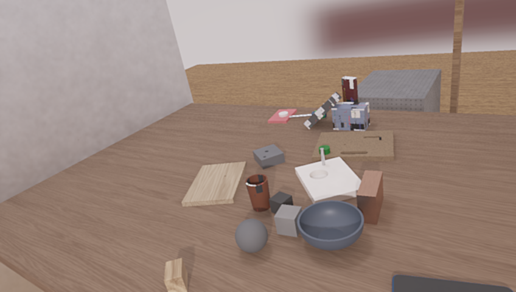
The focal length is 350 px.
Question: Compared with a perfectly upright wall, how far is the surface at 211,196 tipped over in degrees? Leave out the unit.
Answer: 90

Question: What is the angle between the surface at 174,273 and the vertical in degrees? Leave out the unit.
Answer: 90

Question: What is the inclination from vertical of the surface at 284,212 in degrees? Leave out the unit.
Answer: 90

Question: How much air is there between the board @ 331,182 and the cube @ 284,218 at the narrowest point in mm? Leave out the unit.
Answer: 53

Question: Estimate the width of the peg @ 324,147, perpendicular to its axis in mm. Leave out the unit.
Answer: 27

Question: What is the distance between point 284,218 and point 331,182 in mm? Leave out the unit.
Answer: 166

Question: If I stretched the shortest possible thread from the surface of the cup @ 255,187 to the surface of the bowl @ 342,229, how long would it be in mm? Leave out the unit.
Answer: 99

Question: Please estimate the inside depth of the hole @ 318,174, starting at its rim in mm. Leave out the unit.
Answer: 11

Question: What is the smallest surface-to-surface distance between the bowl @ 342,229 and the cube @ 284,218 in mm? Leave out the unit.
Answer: 5

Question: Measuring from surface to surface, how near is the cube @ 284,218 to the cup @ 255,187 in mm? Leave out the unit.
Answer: 53

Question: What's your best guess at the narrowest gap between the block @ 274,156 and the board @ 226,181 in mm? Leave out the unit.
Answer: 27

